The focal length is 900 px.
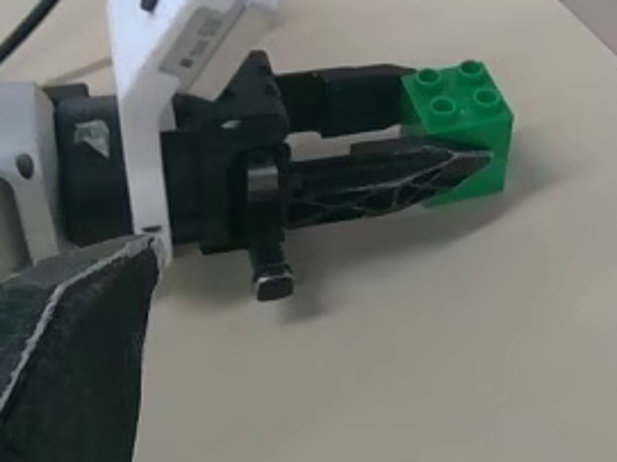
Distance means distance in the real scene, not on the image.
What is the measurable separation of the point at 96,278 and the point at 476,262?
22.6cm

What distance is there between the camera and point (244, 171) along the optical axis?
0.269 meters

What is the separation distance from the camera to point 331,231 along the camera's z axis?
0.310 meters

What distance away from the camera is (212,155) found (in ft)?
0.877

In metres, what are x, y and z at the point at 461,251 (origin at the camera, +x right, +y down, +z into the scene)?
(0.052, 0.007, 0.303)

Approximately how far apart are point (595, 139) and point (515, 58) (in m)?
0.054

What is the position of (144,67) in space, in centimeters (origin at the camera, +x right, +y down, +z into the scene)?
(-4.3, -4.4, 24.3)

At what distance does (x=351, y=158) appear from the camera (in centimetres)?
28.2

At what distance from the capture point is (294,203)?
278 mm

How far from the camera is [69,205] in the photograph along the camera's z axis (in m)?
0.270

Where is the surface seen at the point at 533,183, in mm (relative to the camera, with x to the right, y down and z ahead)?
(82, -17, 322)

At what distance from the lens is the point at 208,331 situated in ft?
0.939

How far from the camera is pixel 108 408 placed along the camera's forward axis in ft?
0.279

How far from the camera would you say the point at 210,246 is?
0.922ft

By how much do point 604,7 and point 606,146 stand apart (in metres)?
0.089

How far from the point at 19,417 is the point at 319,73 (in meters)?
0.251
